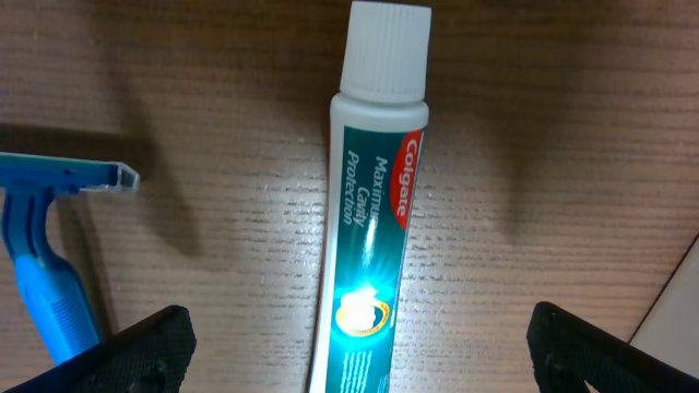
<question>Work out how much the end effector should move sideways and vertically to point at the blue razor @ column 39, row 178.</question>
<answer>Jog 7.3 cm to the left and 4.0 cm up.</answer>
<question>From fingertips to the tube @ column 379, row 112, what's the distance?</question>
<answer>That's about 5.6 cm.</answer>
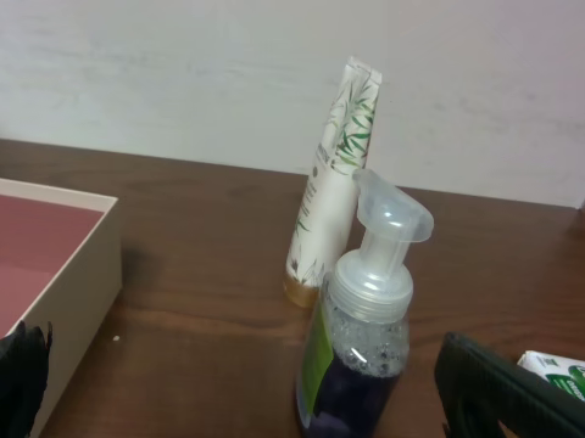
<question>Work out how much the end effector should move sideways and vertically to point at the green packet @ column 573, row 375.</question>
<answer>Jog 24.0 cm to the right and 15.1 cm down.</answer>
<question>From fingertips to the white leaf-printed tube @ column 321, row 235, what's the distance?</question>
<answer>That's about 23.4 cm.</answer>
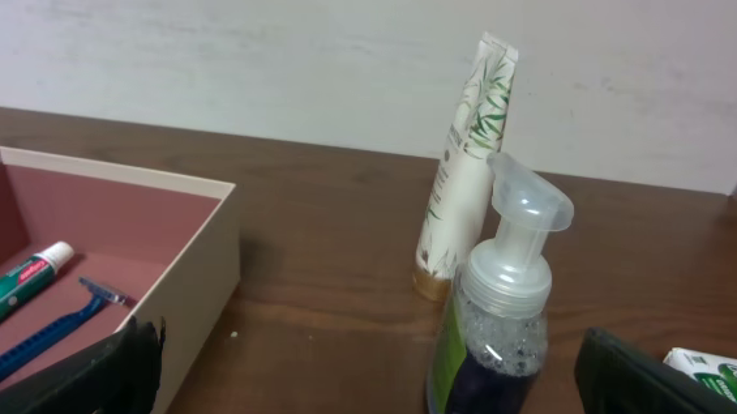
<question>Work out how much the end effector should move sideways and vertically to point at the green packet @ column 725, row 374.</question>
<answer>Jog 24.2 cm to the right and 15.1 cm down.</answer>
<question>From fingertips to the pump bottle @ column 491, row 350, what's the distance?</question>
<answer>That's about 11.6 cm.</answer>
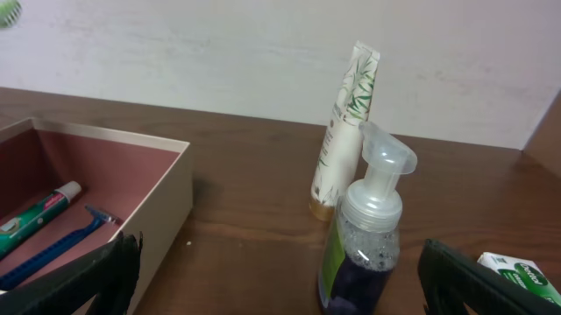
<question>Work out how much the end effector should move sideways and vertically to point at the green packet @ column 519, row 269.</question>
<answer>Jog 24.2 cm to the right and 15.1 cm down.</answer>
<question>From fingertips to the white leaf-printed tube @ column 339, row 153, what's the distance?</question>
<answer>That's about 22.7 cm.</answer>
